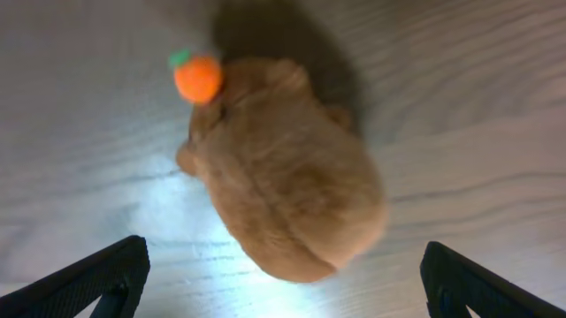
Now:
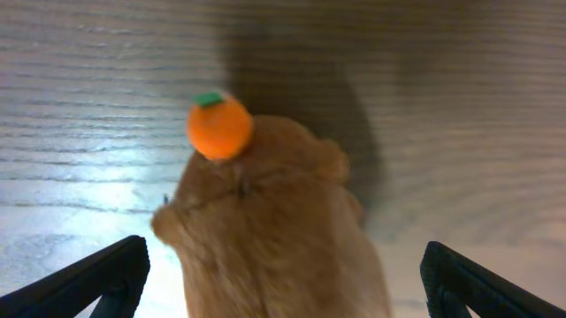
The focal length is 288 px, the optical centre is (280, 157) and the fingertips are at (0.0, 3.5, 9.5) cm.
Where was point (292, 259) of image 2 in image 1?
[269, 149]
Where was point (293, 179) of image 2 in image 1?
[260, 97]
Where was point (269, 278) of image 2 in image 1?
[256, 167]
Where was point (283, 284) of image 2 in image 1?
[267, 168]
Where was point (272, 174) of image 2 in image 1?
[244, 97]
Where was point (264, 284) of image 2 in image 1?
[253, 171]
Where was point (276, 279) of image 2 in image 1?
[261, 166]
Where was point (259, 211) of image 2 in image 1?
[240, 125]
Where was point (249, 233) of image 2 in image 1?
[236, 142]
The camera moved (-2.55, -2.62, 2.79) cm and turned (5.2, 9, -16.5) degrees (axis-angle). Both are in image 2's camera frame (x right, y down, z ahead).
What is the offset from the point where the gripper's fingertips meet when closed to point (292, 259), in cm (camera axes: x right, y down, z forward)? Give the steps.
Match in image 1: (269, 149)
Lens distortion: small
Corrected for the turn = (269, 149) rotated by (-5.2, -9, 16.5) degrees = (223, 166)
Parallax in y = 166 - 259 = -93 px
Pixels from centre = 166 - 157 = 9 px
Depth = (focal length · move down - pixels from centre · move ahead) / parallax = (288 · (-2.62) - 9 · 2.79) / (-93) = (-754.56 - 25.11) / (-93) = -779.67 / (-93) = 8.4 cm
Right of the camera = (x - centre x) · depth / focal length = (292 - 280) · 8.4 / 288 = 0.4 cm
Down from the camera = (y - centre y) · depth / focal length = (259 - 157) · 8.4 / 288 = 3.0 cm
From the fingertips = (right, down, depth) - fingertips = (0.4, 3.0, 8.4) - (0.0, 3.5, 9.5) = (0.4, -0.5, -1.1) cm
Between the fingers? yes
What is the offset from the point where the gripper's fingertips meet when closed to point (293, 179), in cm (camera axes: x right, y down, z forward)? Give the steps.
Match in image 1: (260, 97)
Lens distortion: small
Corrected for the turn = (260, 97) rotated by (-5.2, -9, 16.5) degrees = (229, 113)
Parallax in y = 113 - 179 = -66 px
Pixels from centre = 113 - 157 = -44 px
Depth = (focal length · move down - pixels from centre · move ahead) / parallax = (288 · (-2.62) - (-44) · 2.79) / (-66) = (-754.56 - (-122.76)) / (-66) = -631.8 / (-66) = 9.6 cm
Right of the camera = (x - centre x) · depth / focal length = (293 - 280) · 9.6 / 288 = 0.4 cm
Down from the camera = (y - centre y) · depth / focal length = (179 - 157) · 9.6 / 288 = 0.7 cm
From the fingertips = (right, down, depth) - fingertips = (0.4, 0.7, 9.6) - (0.0, 3.5, 9.5) = (0.4, -2.8, 0.1) cm
Between the fingers? no
